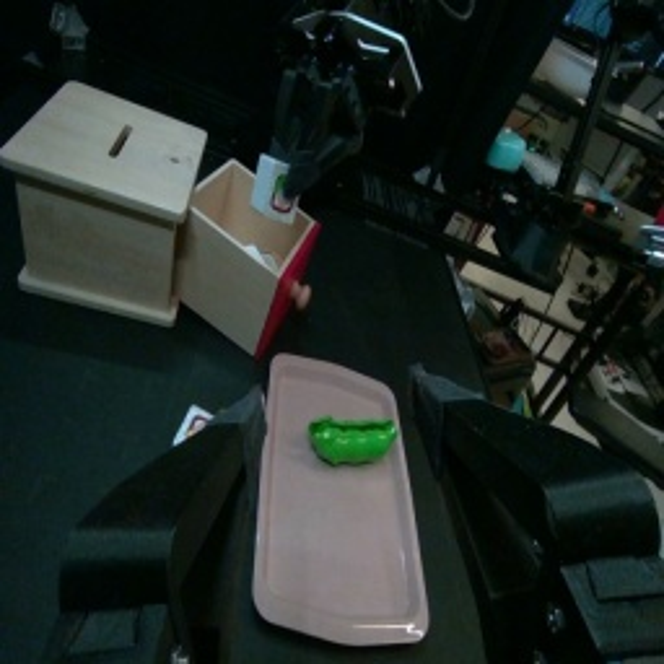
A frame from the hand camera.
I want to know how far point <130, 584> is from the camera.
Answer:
0.056 metres
